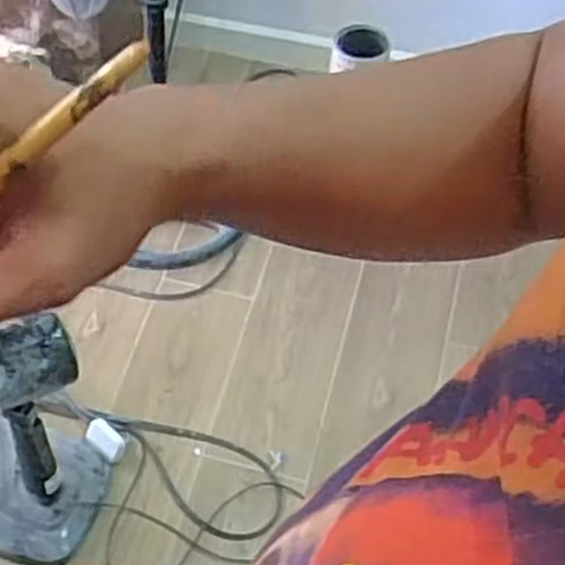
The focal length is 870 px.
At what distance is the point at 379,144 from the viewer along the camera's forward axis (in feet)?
1.305

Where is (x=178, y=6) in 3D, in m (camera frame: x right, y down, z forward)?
(-0.275, -0.691, 2.351)

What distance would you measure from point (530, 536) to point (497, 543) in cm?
3.2

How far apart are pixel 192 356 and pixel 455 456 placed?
4.615 ft

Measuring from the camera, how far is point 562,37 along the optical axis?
0.431 m

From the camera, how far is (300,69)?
246.4cm

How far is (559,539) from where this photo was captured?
0.284 m

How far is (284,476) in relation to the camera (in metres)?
1.641

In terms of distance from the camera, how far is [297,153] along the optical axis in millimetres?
371

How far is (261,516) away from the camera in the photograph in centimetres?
157.8

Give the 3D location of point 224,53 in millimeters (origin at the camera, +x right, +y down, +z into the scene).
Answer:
(-161, -589, 2414)

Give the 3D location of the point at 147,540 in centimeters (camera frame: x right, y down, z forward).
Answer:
(-24.3, 46.9, 152.8)

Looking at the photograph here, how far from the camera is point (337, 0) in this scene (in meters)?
2.320

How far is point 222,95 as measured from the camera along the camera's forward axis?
369 millimetres

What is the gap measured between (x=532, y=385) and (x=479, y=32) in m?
2.206

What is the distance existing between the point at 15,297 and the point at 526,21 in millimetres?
2276
